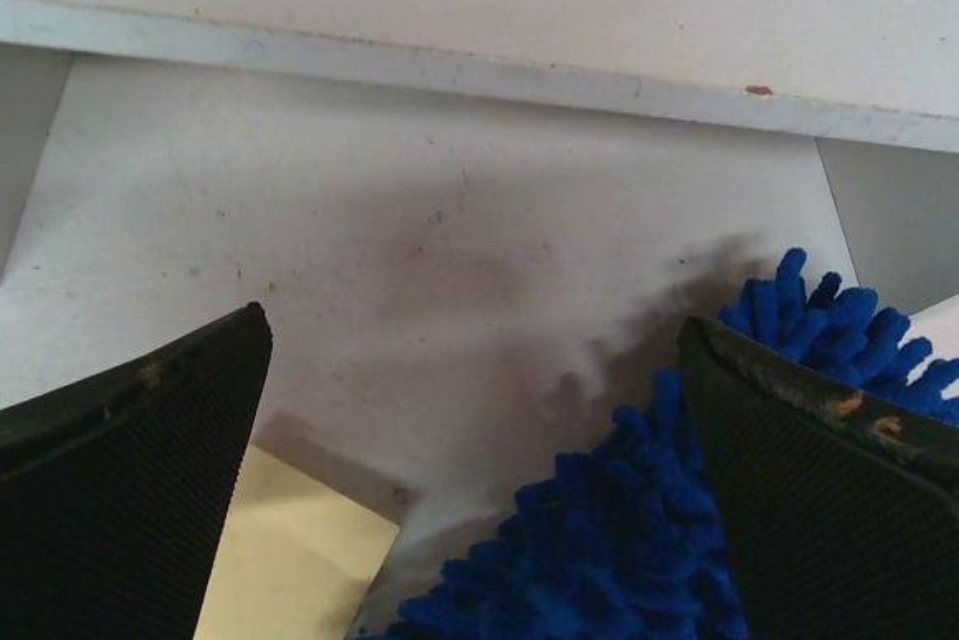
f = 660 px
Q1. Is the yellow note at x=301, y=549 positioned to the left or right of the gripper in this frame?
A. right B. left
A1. B. left

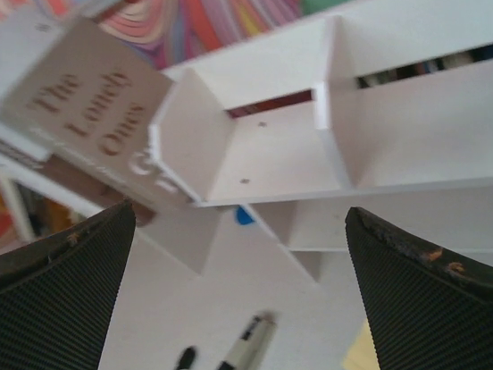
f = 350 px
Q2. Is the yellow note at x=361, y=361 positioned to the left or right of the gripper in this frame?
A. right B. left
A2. A. right

